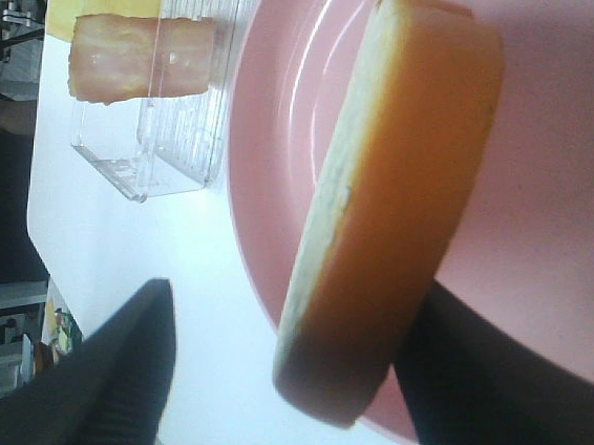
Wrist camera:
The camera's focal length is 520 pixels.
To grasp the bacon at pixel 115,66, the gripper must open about 4.1cm.
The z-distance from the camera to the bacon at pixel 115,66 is 27.2cm.
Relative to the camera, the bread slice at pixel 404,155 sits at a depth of 8.8cm.
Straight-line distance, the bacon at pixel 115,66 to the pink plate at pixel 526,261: 20.9cm.
